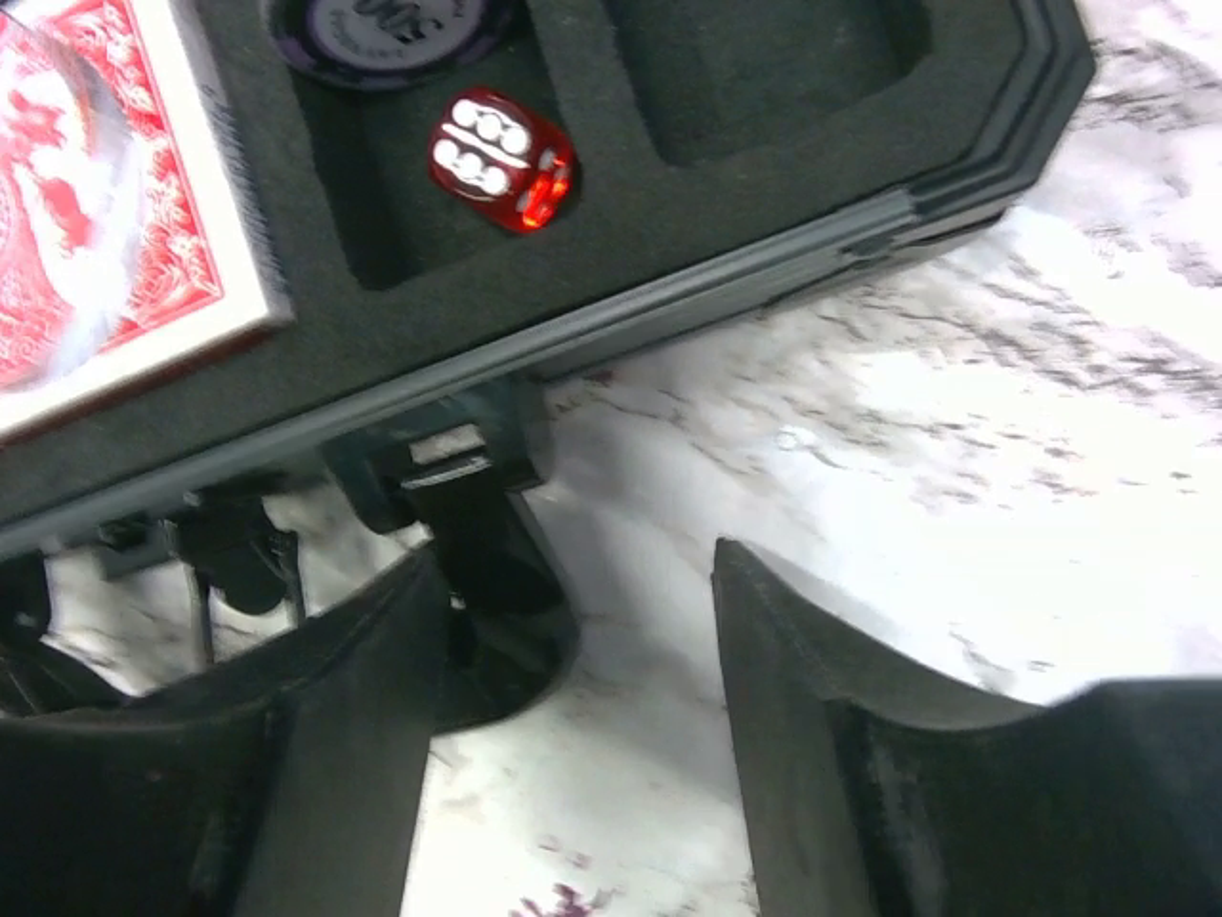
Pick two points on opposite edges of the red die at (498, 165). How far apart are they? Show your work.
Physical size ≈ 1.7 cm
Opposite edges: (472, 205), (534, 113)
Size in pixels = √((534 − 472)² + (205 − 113)²) = 111 px
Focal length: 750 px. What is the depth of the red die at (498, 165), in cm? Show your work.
Distance from the camera = focal length × physical size ÷ size in pixels = 750 × 1.7 ÷ 111 = 11.5 cm
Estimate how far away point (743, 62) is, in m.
0.128
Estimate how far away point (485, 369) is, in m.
0.117
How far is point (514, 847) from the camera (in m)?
0.180
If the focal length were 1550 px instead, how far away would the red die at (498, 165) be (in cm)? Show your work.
Distance from the camera = focal length × physical size ÷ size in pixels = 1550 × 1.7 ÷ 111 = 23.7 cm
